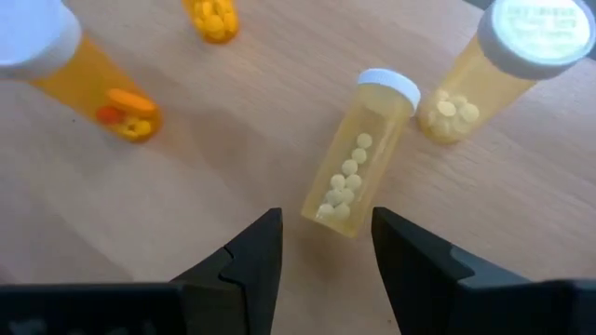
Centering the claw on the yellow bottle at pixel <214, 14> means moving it 5 centimetres left and 7 centimetres up.
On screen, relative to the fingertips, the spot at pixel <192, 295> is lower.
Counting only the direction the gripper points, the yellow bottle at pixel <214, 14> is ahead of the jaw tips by 6 centimetres.
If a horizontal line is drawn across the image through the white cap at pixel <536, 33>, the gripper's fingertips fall below it.
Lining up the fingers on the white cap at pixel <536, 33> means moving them 5 centimetres right and 6 centimetres up.
